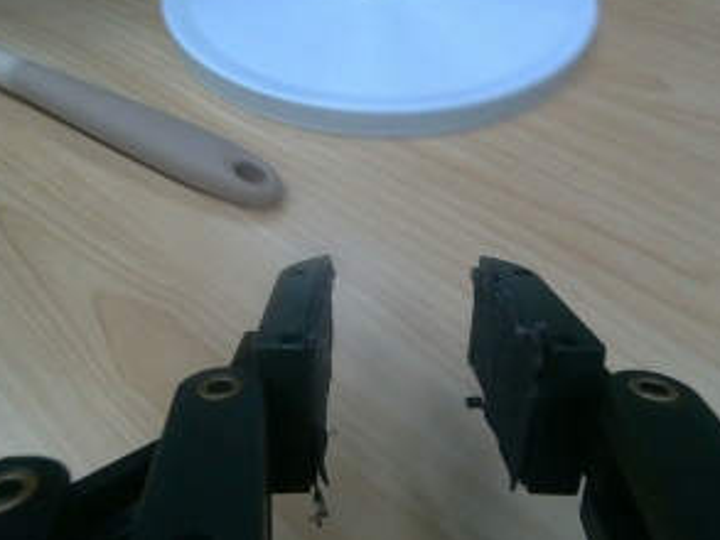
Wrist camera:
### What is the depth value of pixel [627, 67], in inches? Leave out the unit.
9.6

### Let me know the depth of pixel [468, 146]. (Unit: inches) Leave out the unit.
8.3

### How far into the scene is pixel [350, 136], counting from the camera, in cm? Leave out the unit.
21.4

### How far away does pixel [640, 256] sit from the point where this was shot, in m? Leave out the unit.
0.181

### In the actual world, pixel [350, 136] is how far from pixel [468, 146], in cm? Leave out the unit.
4.7

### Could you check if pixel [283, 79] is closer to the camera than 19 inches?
yes

